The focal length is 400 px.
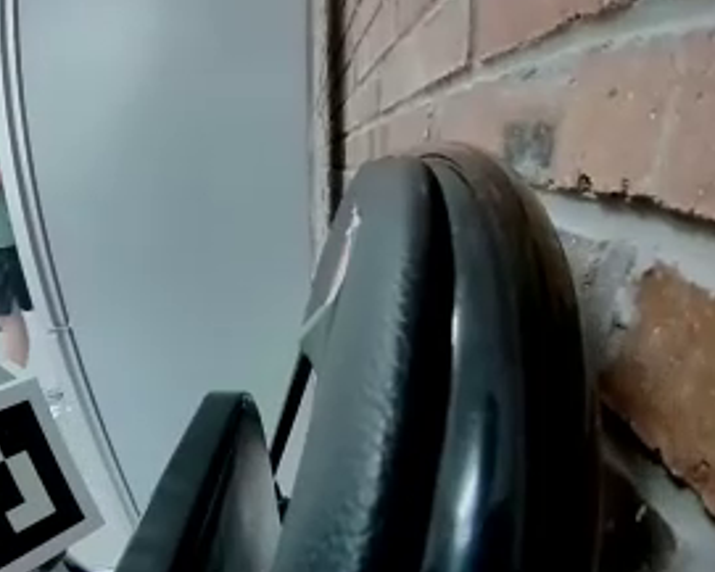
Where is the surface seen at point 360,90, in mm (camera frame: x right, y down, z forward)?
(5, -265, 535)

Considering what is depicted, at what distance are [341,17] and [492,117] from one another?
0.605m

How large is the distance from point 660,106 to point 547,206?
5.4 cm

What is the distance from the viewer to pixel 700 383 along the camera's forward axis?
7.3cm

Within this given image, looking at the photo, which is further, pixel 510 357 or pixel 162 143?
pixel 162 143

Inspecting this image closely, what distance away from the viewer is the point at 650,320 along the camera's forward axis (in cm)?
9.1

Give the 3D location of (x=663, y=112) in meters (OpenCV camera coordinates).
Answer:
(0.078, -0.048, 0.090)

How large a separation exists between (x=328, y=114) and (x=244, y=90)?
14.3 cm

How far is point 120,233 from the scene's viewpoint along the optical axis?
64.3 centimetres

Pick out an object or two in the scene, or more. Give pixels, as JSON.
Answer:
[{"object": "seat", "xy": [196, 475]}]

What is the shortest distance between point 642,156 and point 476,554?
10.6cm

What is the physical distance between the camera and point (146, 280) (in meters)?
0.675

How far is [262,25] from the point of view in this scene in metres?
0.594

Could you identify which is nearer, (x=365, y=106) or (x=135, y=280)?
(x=365, y=106)

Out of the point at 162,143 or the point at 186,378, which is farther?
the point at 186,378

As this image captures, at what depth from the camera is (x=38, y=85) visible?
1.789 ft

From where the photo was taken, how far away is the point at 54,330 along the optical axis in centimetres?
66.0

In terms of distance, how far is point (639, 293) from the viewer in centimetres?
9.5
